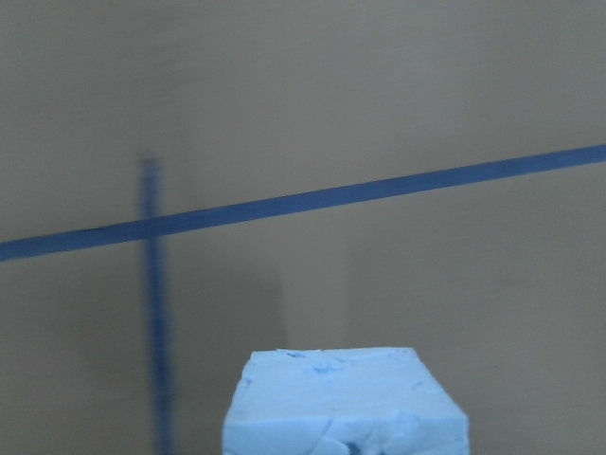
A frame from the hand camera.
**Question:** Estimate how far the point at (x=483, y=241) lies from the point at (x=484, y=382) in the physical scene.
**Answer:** The distance is about 8.0 cm.

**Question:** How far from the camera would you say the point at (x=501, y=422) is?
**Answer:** Close to 24.9 cm.

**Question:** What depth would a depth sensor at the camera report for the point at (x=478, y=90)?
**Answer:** Roughly 25.8 cm from the viewpoint.

